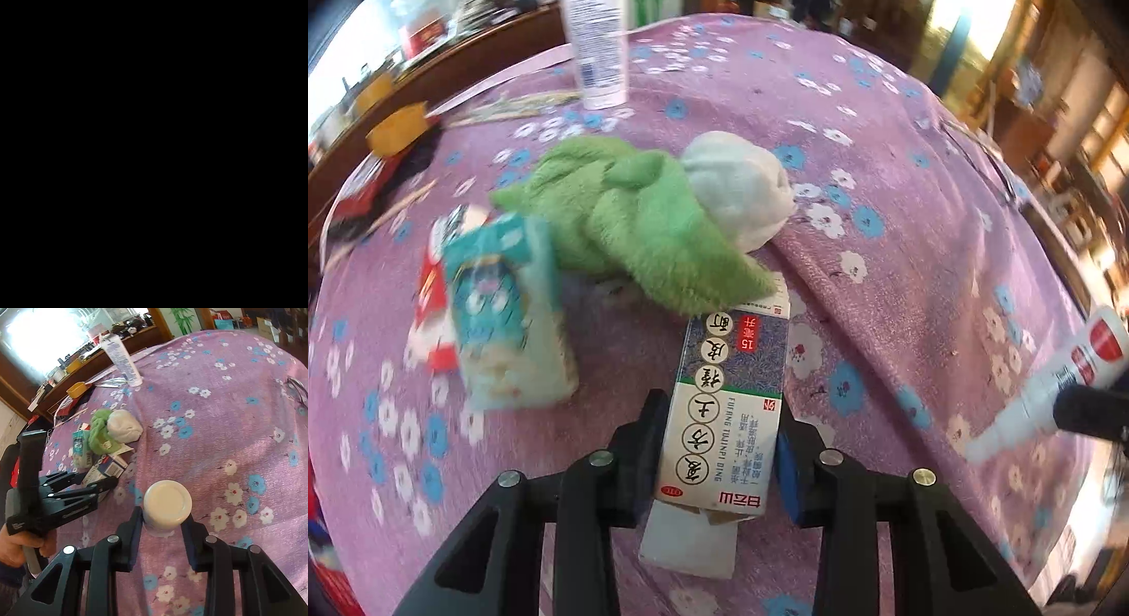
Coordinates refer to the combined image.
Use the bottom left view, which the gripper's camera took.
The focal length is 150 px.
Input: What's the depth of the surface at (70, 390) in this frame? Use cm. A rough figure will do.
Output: 45cm
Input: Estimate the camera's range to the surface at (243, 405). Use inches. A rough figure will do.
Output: 8in
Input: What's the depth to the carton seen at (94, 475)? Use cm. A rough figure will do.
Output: 23cm
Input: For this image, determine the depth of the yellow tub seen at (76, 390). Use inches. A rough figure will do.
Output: 17in
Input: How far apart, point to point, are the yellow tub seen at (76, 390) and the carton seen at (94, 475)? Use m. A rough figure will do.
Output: 0.39m
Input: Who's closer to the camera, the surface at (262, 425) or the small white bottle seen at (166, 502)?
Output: the small white bottle seen at (166, 502)
